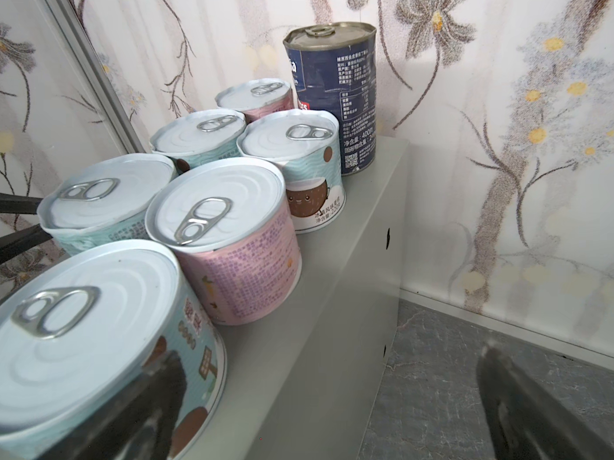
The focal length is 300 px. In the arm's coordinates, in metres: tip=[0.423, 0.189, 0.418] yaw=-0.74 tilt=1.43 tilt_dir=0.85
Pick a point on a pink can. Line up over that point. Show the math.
Pink can: at (218, 214)
Where the gripper would land: (326, 368)
Error right in the picture: about -0.057 m
Error up in the picture: about 0.076 m
Picture right, in the arm's axes = (cos(yaw), sin(yaw)) = (cos(-0.74), sin(-0.74)) = (0.738, -0.674)
Picture up, in the arm's axes = (-sin(yaw), cos(yaw)) = (0.674, 0.738)
Move = error right * picture right + error up * picture up = -0.057 * (0.738, -0.674) + 0.076 * (0.674, 0.738) = (0.009, 0.095) m
Goal = tip + move = (0.423, 0.189) + (0.009, 0.095) = (0.432, 0.284) m
Length of the move = sqrt(0.009^2 + 0.095^2) = 0.095 m
Already lined up (within 0.02 m)? 0.095 >= 0.02, so no
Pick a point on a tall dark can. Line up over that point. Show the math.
Tall dark can: at (329, 50)
Where the gripper would land: (326, 368)
Error right in the picture: about 0.007 m
Error up in the picture: about 0.184 m
Picture right, in the arm's axes = (cos(yaw), sin(yaw)) = (cos(-0.74), sin(-0.74)) = (0.738, -0.674)
Picture up, in the arm's axes = (-sin(yaw), cos(yaw)) = (0.674, 0.738)
Move = error right * picture right + error up * picture up = 0.007 * (0.738, -0.674) + 0.184 * (0.674, 0.738) = (0.129, 0.131) m
Goal = tip + move = (0.423, 0.189) + (0.129, 0.131) = (0.552, 0.320) m
Length of the move = sqrt(0.129^2 + 0.131^2) = 0.184 m
Already lined up (within 0.02 m)? 0.184 >= 0.02, so no
